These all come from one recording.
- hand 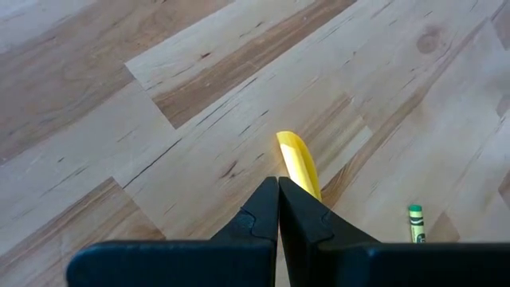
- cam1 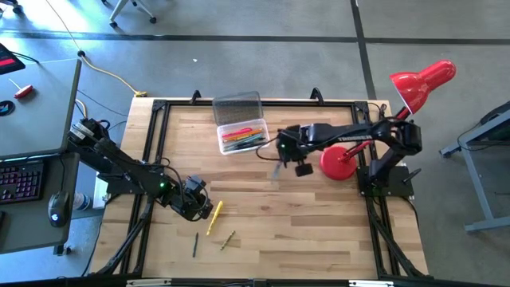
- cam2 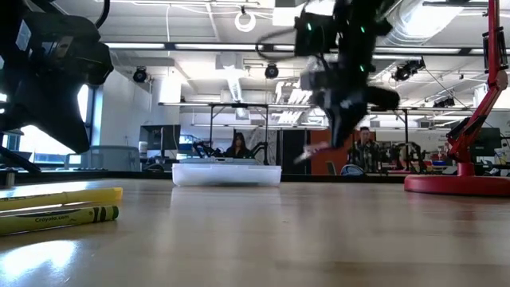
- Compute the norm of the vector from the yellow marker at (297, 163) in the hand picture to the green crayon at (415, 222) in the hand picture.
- About 0.115 m
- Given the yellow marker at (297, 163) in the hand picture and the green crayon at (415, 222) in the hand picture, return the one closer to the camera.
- The yellow marker
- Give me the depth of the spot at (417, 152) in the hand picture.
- About 0.211 m
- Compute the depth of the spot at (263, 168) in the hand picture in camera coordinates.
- About 0.160 m
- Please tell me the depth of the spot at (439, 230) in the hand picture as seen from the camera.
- About 0.214 m
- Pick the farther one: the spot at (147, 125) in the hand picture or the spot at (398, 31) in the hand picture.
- The spot at (398, 31) in the hand picture
